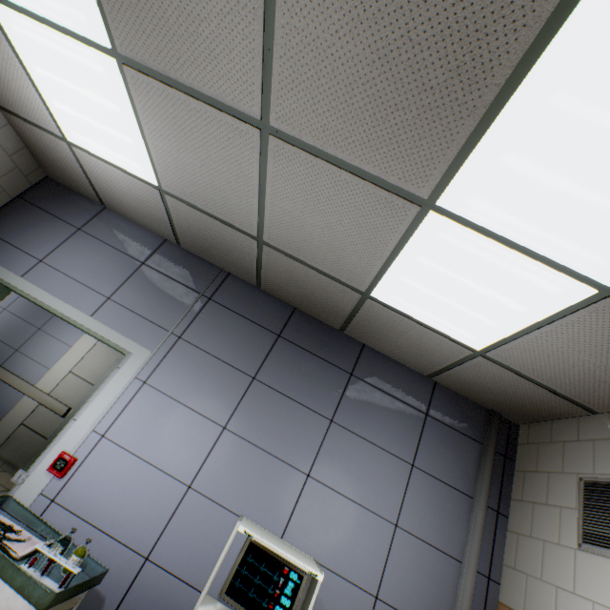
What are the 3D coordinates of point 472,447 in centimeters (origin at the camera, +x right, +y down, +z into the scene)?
(158, 134, 288)

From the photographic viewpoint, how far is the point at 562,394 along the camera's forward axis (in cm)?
235

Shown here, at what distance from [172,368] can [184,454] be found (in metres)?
0.74

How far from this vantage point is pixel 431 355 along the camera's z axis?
2.78 meters

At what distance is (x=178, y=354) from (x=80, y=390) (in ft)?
13.1

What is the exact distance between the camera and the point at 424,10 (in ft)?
3.47

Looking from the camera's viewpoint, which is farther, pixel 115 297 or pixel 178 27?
pixel 115 297

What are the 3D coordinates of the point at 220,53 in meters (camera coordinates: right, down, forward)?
(-0.41, -1.23, 1.50)

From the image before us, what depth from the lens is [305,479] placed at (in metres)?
2.54

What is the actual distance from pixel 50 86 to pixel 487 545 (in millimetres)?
4976

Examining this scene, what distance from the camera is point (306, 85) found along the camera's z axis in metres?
1.43

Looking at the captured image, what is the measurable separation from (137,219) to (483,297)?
11.1 ft

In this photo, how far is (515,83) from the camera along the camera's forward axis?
1.11m

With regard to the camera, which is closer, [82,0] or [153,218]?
[82,0]

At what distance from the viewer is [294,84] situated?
1.45m

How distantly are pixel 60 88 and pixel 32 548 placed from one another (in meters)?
3.03

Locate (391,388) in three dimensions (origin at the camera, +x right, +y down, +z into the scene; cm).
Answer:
(85, 83, 302)

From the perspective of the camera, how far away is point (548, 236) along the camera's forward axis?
1469 mm

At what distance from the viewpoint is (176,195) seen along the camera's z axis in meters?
2.63

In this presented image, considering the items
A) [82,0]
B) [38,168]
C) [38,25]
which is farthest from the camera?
[38,168]

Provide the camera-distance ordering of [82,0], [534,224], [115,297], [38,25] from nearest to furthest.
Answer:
[534,224]
[82,0]
[38,25]
[115,297]

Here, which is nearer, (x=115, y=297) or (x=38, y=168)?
(x=115, y=297)

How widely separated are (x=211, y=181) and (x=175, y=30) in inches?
35.0
